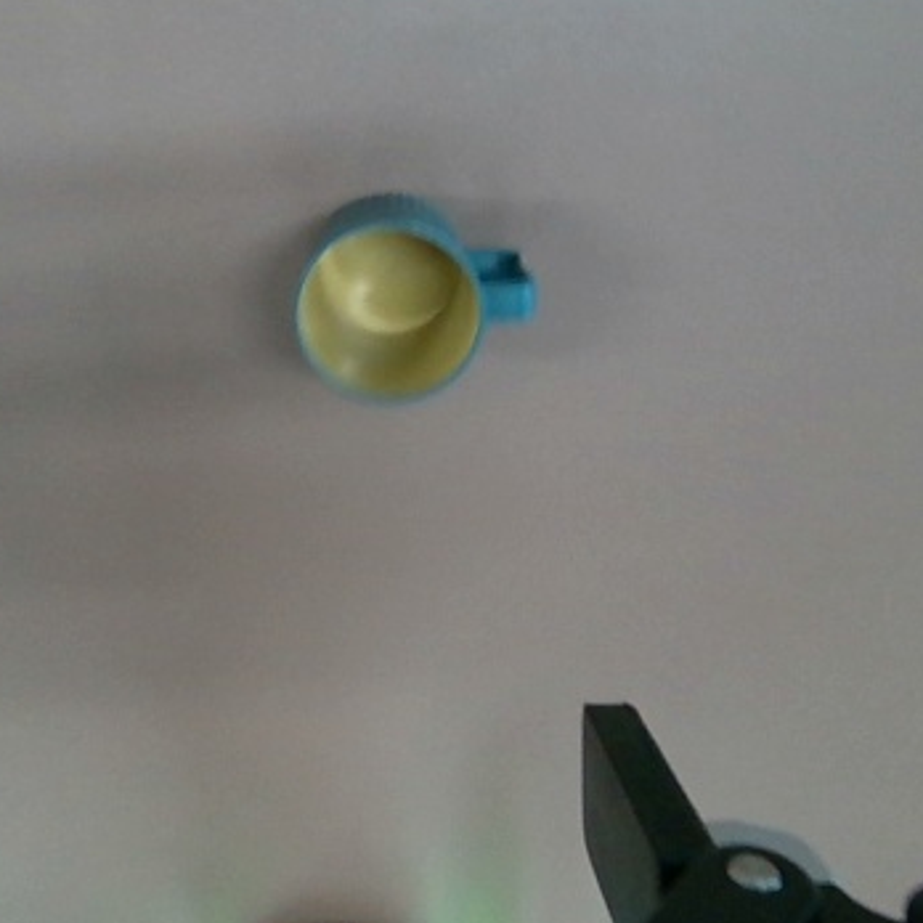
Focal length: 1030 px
Operator: How far must the end effector move forward until its tips are level with the cup (centimetres)? Digits only.
Robot: 37.5
Operator: left/right distance from the fingertips to the cup
Use centimetres. Digits only. Positive means right.
Robot: +4.0
